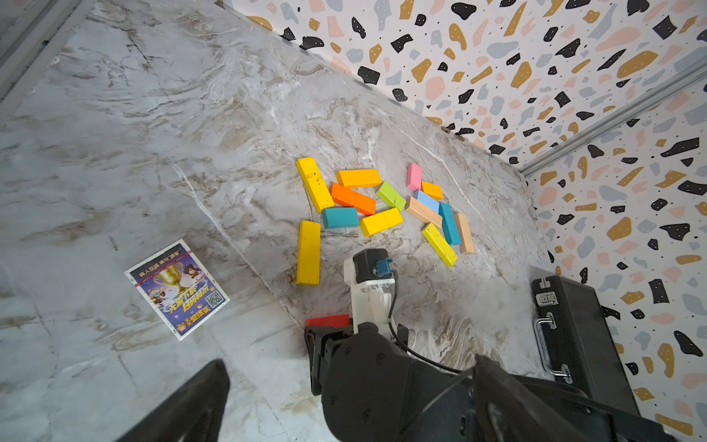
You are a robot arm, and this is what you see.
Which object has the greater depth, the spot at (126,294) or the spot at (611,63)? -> spot at (611,63)
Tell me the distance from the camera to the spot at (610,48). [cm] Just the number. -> 55.1
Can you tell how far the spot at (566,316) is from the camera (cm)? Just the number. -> 54.6
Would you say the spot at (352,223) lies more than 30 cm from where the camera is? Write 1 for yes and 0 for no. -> 1
